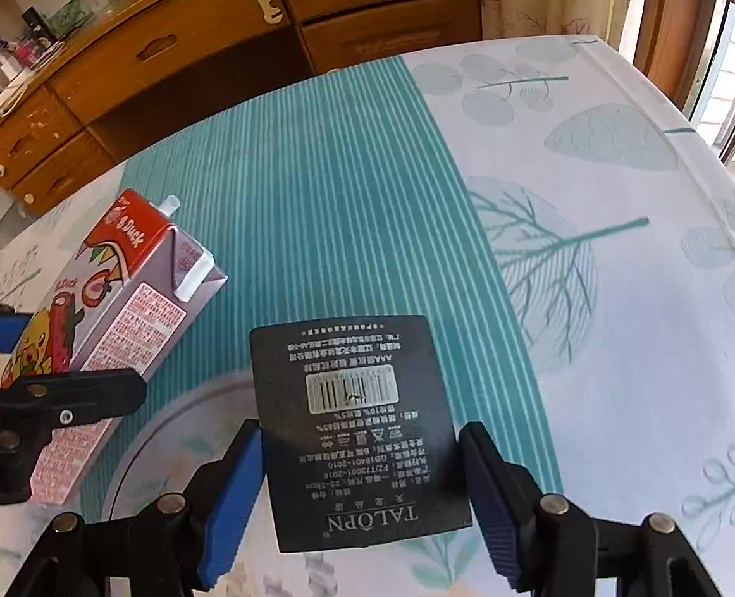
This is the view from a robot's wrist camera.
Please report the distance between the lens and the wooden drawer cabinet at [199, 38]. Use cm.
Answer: 54.6 cm from the camera.
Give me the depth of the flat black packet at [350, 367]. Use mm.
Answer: Estimated at 123 mm.
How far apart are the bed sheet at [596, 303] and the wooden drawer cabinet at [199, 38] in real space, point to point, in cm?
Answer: About 74.2 cm apart.
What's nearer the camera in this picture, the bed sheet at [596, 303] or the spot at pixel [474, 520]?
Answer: The spot at pixel [474, 520], by the look of it.
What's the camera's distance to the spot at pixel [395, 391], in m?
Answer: 0.122 m.
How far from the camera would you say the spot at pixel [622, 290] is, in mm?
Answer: Estimated at 143 mm.
